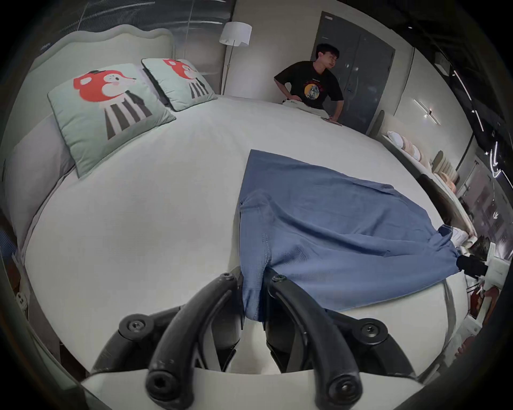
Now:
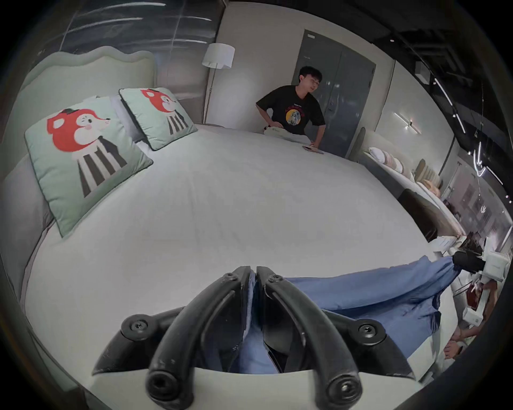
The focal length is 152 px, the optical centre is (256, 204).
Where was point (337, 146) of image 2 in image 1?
[356, 125]
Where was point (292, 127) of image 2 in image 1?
[311, 102]
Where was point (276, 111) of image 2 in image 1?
[294, 86]
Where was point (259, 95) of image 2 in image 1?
[277, 70]
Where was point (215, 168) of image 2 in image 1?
[237, 122]
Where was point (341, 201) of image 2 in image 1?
[359, 161]
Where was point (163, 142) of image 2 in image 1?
[184, 104]
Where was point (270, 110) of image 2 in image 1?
[288, 84]
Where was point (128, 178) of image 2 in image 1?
[151, 128]
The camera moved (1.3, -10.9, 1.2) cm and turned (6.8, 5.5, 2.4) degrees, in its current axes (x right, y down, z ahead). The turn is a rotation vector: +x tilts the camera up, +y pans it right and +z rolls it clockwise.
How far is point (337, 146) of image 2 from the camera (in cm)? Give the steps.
Same point in image 1: (356, 125)
Lens distortion: too large to triangulate
Depth ~ 256.4 cm
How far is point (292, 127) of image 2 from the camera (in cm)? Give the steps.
Same point in image 1: (311, 102)
Lens distortion: too large to triangulate
Depth ~ 132.6 cm
